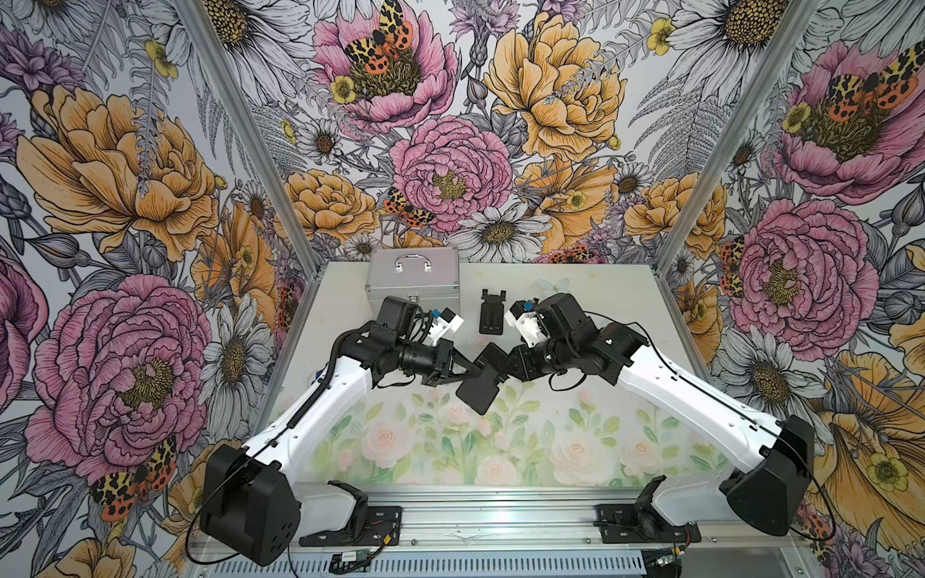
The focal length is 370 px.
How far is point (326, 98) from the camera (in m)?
0.865
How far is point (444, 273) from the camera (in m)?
1.017
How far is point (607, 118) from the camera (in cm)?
90.2
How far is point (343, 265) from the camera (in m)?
1.263
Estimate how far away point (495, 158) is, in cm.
98.1
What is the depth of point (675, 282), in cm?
121.5
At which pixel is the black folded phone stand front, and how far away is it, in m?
(492, 311), 1.029 m
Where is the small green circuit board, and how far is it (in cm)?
(358, 558), 71.5 cm
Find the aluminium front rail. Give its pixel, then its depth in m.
(455, 525), 0.771 m
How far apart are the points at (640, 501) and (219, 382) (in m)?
0.903
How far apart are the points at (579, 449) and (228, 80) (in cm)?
115.0
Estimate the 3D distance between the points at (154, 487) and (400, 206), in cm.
83.5
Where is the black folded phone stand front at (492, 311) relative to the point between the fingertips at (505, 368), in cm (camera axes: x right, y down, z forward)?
-1.2, -10.8, 27.4
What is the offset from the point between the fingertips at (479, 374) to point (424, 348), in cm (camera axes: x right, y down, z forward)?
-10.2, -5.6, -3.7
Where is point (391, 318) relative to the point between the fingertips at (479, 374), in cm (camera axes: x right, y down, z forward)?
-15.0, -11.5, -8.4
